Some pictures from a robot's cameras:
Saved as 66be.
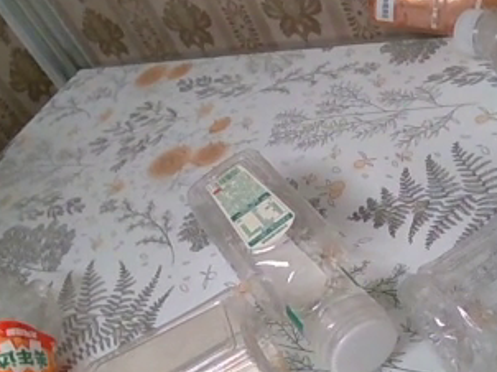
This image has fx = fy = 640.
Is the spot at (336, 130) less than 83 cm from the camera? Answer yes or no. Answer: yes
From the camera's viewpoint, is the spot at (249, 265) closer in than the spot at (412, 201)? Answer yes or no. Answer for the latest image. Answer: yes
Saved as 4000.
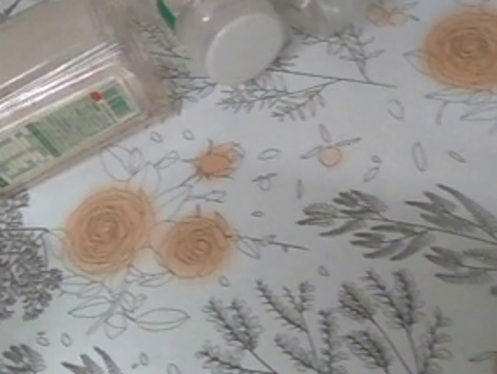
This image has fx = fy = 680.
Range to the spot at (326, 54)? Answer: 30 cm
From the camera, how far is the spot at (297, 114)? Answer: 29 cm
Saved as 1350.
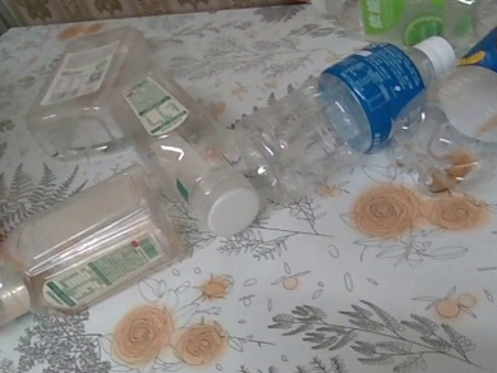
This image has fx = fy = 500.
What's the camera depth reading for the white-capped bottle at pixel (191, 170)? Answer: 33 cm
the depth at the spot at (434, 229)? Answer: 30 cm
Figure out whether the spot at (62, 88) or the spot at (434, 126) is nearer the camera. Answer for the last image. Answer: the spot at (434, 126)
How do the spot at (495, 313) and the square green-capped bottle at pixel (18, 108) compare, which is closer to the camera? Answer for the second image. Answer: the spot at (495, 313)
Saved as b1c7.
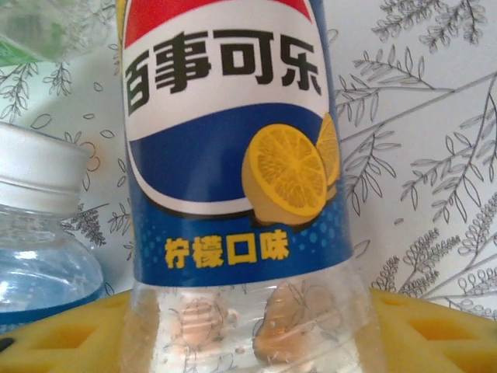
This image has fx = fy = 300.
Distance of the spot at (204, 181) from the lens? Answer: 6 cm
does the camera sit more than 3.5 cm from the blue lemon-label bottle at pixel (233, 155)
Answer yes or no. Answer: yes
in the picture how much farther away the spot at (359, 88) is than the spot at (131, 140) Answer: 3 cm
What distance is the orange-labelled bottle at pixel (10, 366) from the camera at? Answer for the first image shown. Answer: 39 cm
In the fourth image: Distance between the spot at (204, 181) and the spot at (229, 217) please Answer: 1 cm
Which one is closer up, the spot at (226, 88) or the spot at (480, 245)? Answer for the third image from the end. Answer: the spot at (480, 245)
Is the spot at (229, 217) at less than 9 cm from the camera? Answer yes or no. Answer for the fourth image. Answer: yes
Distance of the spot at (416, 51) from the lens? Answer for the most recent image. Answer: 10 cm
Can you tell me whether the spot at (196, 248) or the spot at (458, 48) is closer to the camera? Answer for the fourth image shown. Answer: the spot at (196, 248)
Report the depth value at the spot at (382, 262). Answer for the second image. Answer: 25 cm
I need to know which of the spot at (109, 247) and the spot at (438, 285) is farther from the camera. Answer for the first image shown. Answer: the spot at (109, 247)
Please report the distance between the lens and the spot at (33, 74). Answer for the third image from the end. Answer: 27 cm
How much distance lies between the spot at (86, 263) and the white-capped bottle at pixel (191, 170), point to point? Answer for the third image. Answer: 9 cm
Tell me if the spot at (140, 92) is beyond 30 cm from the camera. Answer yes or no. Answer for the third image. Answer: yes
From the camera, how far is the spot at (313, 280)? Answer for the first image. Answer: 33 cm
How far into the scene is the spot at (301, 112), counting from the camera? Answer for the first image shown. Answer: 53 cm
